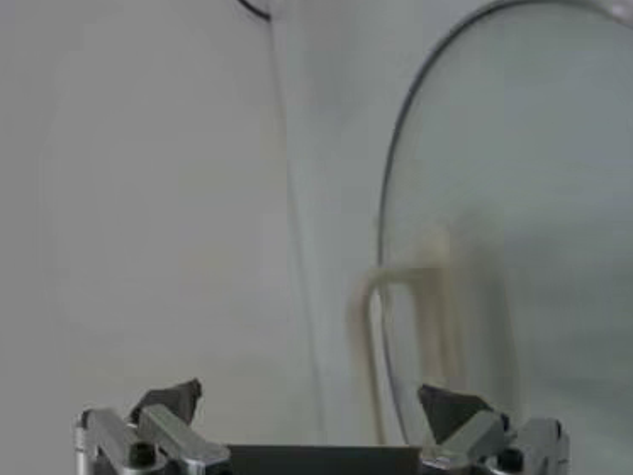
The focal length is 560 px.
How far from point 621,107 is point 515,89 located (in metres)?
0.06

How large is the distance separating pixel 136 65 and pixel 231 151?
147mm

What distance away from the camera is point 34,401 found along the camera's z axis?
1.822ft

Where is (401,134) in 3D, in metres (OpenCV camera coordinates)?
(0.052, -0.063, 0.352)

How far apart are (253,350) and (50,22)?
1.428 ft

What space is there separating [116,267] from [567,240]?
0.49 meters

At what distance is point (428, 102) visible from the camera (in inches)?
12.34

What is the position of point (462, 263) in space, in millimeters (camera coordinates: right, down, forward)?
(76, 14, 296)

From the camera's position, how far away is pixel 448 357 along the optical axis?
32.1 centimetres

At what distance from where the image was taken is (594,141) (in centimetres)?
20.2

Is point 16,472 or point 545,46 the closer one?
point 545,46

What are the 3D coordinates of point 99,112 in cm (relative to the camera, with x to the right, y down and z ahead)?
(-24.5, -14.0, 61.9)

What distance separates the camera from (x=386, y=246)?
0.40 metres

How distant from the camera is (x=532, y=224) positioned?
0.787 feet

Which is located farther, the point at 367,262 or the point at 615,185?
the point at 367,262

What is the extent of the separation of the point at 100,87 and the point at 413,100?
0.43 m

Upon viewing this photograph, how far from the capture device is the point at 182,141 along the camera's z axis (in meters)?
0.64

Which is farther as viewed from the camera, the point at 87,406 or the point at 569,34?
the point at 87,406

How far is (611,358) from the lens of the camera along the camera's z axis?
0.20 m

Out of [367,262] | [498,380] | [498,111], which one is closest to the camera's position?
[498,111]

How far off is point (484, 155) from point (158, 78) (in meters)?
0.48

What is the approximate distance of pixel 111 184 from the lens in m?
0.61

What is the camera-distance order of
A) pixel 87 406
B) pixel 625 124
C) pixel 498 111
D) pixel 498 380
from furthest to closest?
pixel 87 406 > pixel 498 380 > pixel 498 111 > pixel 625 124
